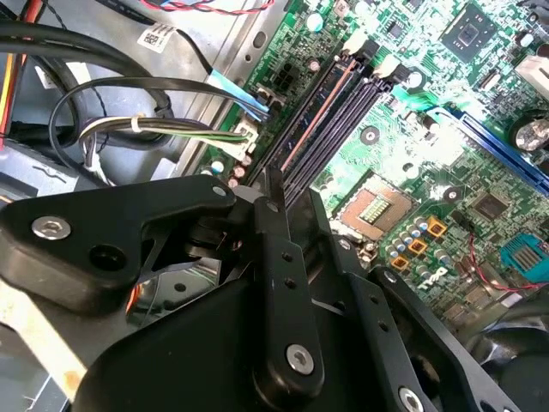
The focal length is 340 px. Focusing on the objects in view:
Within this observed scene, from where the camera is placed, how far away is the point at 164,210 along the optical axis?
0.285 feet

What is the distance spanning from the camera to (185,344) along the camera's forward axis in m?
0.06

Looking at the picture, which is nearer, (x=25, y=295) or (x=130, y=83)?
(x=25, y=295)

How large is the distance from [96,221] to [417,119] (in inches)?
7.50

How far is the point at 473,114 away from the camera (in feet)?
0.67

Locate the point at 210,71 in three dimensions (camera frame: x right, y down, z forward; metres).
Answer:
(-0.034, -0.072, 0.181)

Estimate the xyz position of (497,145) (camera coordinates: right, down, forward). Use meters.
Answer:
(0.135, -0.036, 0.202)

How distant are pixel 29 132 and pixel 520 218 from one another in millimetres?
325

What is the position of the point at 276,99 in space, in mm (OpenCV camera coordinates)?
(2, -60, 192)

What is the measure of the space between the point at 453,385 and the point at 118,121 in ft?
0.51

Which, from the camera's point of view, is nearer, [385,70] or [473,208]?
[385,70]

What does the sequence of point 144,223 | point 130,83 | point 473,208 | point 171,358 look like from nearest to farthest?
point 171,358, point 144,223, point 130,83, point 473,208

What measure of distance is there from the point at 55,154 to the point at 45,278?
15.1 centimetres

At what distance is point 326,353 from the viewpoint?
7.4 cm

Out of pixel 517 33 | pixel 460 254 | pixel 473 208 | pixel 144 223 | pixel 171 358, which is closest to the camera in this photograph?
pixel 171 358

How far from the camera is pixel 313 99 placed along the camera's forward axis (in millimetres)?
189

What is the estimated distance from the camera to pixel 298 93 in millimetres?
197

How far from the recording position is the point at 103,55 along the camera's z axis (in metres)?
0.16

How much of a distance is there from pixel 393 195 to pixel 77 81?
0.660 feet

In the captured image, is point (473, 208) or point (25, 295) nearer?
point (25, 295)

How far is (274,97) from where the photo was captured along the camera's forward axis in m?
0.19

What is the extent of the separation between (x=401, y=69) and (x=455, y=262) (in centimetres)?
16.3

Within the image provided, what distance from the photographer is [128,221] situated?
0.254ft
